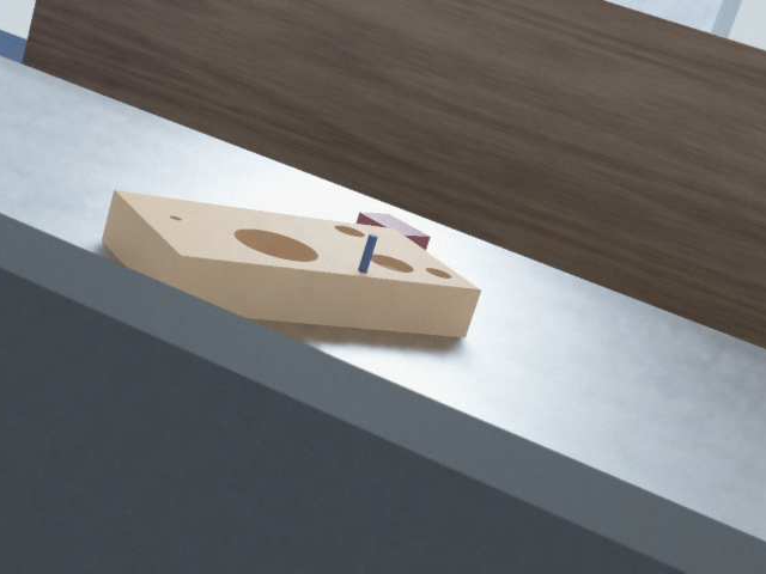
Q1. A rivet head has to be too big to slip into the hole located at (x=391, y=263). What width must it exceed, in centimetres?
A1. 2.7 centimeters

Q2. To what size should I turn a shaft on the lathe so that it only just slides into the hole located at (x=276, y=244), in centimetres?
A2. 4.8 centimeters

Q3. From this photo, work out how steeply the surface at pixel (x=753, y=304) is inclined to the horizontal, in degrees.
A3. 90°

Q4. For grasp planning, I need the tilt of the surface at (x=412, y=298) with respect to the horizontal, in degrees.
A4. 90°

